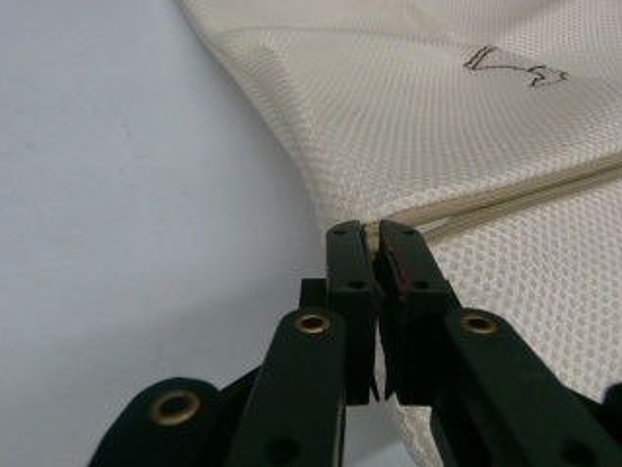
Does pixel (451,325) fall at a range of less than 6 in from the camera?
Yes
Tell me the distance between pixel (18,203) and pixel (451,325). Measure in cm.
~21.3 cm
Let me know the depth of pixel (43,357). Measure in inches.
6.8 in from the camera.
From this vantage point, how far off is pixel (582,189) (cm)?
The camera is 18.4 cm from pixel (582,189).
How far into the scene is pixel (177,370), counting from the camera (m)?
The camera is 0.176 m from pixel (177,370).
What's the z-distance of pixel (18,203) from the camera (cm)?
Pixel (18,203) sits about 20.5 cm away.
